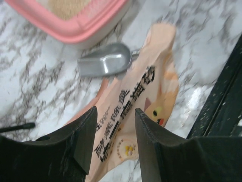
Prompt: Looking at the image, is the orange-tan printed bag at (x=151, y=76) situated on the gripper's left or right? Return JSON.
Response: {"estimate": "right"}

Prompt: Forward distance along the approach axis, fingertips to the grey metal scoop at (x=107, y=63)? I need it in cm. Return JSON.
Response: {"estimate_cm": 23.5}

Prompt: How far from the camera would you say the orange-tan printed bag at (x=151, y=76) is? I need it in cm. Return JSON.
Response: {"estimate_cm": 21.9}

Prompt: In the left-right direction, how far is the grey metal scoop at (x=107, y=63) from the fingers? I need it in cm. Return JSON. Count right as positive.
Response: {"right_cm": -3.1}

